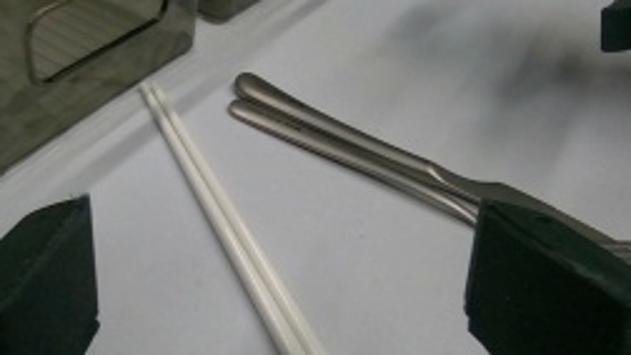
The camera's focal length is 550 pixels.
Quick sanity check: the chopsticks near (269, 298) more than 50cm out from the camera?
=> No
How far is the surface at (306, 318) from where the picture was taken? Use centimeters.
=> 19.7cm
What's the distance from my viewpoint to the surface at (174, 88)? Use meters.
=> 0.270m
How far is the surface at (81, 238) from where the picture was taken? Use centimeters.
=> 8.8cm
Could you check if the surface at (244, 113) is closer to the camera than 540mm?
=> Yes
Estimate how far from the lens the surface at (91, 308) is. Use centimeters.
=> 9.3cm
